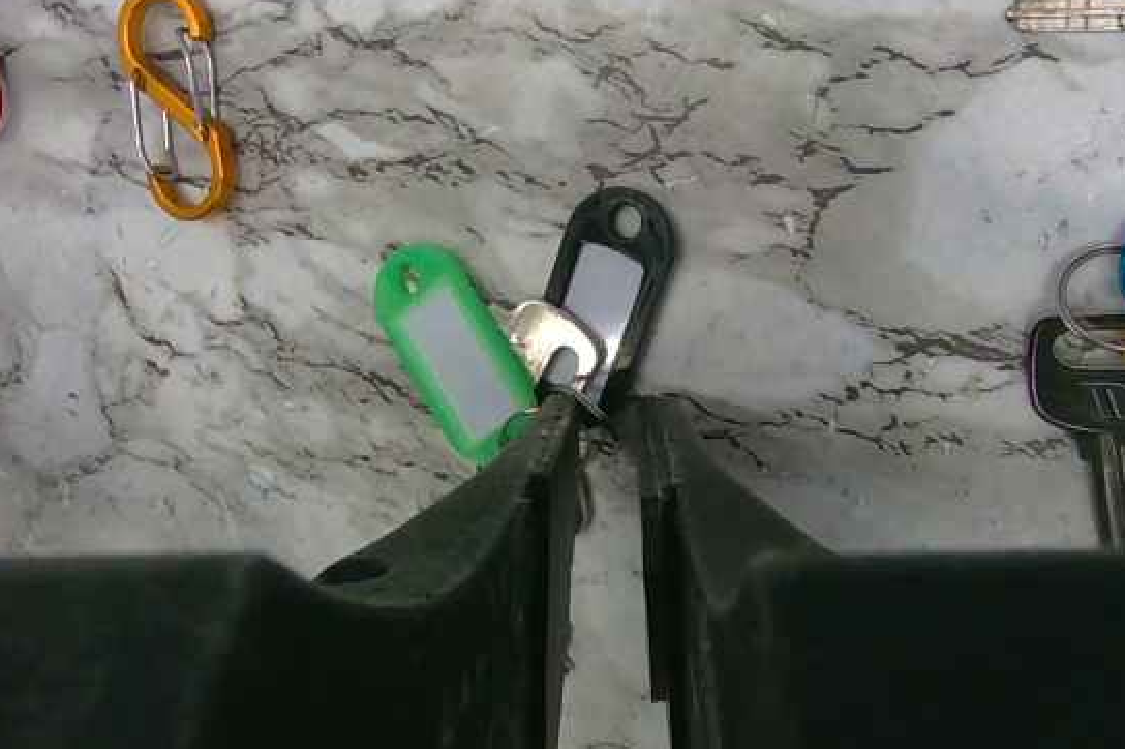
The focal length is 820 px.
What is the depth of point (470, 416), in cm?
16.3
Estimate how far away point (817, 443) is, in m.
0.15
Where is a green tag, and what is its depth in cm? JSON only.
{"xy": [464, 367], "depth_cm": 16.3}
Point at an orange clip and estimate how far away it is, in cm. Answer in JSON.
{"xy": [183, 108], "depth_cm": 17.5}
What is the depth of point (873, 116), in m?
0.14
